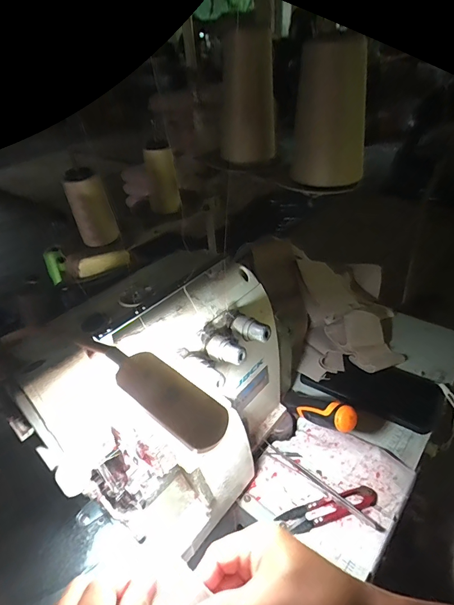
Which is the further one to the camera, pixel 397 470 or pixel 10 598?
pixel 397 470

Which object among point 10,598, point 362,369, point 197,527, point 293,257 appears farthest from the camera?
point 293,257

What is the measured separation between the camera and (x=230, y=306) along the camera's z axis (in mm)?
345

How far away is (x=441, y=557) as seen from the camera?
93.1 centimetres

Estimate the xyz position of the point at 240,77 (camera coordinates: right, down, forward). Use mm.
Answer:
(18, -305, 507)

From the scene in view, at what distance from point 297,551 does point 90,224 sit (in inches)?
18.39

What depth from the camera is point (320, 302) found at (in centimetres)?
55.9

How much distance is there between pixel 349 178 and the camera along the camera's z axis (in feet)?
1.578

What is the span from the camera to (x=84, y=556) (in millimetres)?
274

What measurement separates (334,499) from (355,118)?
1.415 feet

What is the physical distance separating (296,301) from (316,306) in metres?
0.030

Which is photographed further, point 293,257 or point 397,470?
point 293,257

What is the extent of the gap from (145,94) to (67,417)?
87.4cm

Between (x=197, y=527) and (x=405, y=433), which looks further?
(x=405, y=433)

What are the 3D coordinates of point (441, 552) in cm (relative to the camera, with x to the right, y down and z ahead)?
(53.3, 62.3, 93.0)

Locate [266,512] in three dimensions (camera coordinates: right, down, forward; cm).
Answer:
(4.1, 21.9, 39.0)

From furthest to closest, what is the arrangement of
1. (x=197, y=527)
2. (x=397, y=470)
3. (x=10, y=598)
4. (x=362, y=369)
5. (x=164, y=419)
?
1. (x=362, y=369)
2. (x=397, y=470)
3. (x=197, y=527)
4. (x=10, y=598)
5. (x=164, y=419)

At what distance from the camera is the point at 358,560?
13.68 inches

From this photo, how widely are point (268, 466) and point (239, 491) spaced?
0.050m

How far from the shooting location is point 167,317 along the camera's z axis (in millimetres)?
305

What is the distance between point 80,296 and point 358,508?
359mm

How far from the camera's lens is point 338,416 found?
0.395 metres

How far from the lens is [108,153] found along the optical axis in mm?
1144
